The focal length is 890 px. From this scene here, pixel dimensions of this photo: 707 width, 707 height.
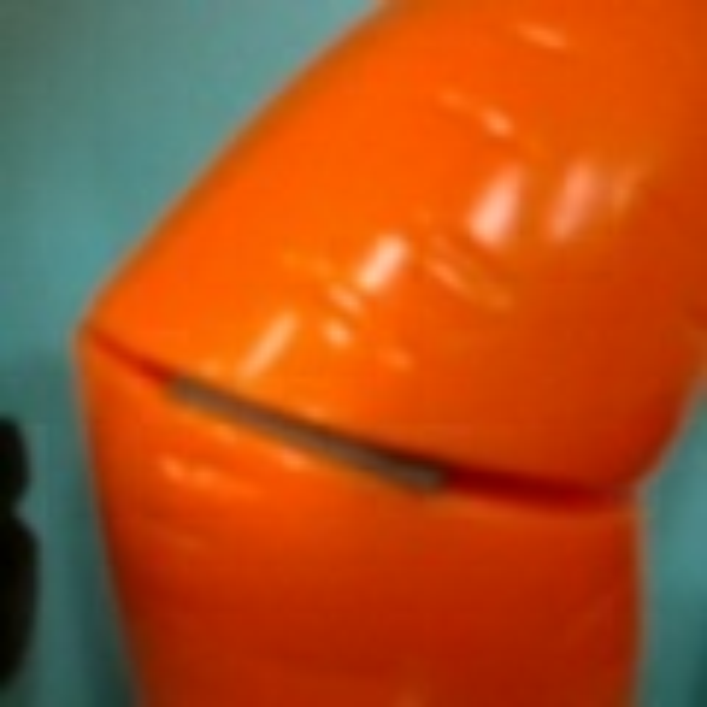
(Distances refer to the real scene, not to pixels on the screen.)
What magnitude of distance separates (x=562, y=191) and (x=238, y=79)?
37 mm

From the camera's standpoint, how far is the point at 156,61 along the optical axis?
0.073m

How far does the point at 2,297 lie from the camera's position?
74 millimetres

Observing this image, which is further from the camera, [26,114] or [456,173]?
[26,114]

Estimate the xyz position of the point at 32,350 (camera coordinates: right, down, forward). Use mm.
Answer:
(-29, -3, 75)

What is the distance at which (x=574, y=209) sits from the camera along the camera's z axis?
0.150 feet

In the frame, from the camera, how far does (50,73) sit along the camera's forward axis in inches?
2.86

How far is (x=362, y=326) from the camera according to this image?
4.6cm

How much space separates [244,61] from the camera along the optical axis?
0.238 feet

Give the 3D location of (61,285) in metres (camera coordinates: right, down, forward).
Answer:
(-0.026, -0.008, 0.074)

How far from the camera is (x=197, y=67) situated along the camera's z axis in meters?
0.073

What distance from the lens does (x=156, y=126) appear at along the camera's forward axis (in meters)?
0.073

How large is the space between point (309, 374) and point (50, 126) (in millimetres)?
41

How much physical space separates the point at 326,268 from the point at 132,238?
0.106 feet

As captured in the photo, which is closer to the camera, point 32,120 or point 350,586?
point 350,586

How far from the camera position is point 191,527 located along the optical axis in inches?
1.95

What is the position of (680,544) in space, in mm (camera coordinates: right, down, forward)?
(27, 15, 80)
